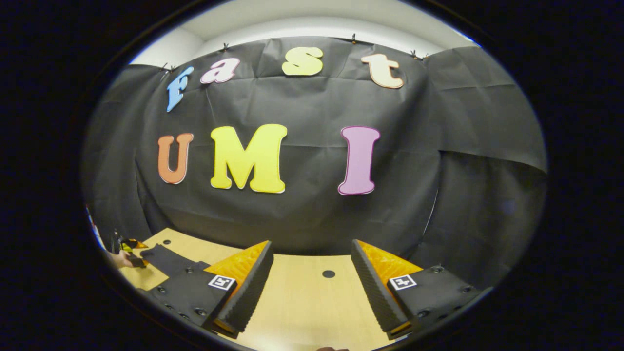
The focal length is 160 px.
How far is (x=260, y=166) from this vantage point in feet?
2.224

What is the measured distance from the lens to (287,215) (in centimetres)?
74.2

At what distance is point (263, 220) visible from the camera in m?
0.746

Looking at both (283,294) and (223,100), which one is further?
(223,100)

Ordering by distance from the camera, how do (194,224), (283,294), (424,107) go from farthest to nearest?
(194,224), (424,107), (283,294)

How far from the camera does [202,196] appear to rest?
703 mm

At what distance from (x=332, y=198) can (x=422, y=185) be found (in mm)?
467

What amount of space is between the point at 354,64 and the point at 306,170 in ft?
2.298

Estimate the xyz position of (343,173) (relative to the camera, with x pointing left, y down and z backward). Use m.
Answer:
(-0.138, -0.028, -0.696)

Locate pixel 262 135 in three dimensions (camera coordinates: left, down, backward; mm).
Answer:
(229, -222, -653)

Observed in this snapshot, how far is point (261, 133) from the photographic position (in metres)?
0.651

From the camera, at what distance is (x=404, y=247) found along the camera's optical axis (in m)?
0.684

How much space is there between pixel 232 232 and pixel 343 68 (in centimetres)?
116.3

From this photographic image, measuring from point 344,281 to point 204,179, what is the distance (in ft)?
2.863

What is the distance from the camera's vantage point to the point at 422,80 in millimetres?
497

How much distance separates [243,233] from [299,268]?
0.380m

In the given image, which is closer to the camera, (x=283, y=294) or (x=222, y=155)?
(x=283, y=294)

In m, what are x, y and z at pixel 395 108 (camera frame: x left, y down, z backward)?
(-0.402, -0.393, -0.615)

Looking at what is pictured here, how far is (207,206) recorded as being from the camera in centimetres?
71.4

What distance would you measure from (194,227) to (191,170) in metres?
0.392

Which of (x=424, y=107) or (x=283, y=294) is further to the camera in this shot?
(x=424, y=107)

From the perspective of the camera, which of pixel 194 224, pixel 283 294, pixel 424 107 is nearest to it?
pixel 283 294

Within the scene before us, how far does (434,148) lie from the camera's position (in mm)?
597
